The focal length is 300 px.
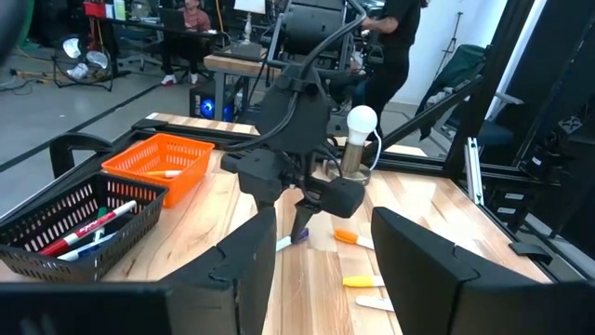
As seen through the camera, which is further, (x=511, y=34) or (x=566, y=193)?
(x=566, y=193)

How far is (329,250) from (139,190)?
10.82 inches

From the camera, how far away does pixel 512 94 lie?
2.472 metres

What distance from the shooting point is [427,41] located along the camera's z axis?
11.900 feet

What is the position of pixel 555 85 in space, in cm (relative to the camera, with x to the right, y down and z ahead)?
(184.5, -61.3, 214.6)

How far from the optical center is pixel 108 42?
141.40 inches

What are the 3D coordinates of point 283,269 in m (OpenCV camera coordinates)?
(-0.021, 0.125, 0.381)

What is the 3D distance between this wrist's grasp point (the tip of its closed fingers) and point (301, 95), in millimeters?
168

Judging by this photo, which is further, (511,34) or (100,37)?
(100,37)

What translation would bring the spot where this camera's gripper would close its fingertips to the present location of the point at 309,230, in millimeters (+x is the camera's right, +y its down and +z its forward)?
(4, 70, 339)

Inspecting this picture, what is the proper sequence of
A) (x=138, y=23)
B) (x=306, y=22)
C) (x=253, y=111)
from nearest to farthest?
1. (x=306, y=22)
2. (x=253, y=111)
3. (x=138, y=23)

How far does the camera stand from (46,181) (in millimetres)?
1879

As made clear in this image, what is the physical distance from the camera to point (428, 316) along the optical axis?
0.070 m

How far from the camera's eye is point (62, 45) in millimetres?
3449

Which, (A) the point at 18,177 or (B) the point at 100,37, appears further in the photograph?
(B) the point at 100,37

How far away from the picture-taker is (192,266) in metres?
0.064

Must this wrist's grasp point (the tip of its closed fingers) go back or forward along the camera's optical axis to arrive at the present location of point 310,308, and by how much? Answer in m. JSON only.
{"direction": "forward", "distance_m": 0.224}

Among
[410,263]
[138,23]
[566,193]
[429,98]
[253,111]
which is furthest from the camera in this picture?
[138,23]

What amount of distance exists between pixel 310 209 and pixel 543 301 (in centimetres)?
31.2

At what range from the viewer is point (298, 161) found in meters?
0.320

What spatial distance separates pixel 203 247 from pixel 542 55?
2887 mm

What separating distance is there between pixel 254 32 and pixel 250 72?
3.021 ft

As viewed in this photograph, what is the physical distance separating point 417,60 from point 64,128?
3818 mm

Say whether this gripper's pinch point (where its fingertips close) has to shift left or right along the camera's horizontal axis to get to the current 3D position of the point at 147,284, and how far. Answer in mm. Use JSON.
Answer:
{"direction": "left", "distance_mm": 28}

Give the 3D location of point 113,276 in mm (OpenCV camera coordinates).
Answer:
(-206, 118, 331)

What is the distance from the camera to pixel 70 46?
3452mm

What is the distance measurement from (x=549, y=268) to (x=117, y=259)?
0.613m
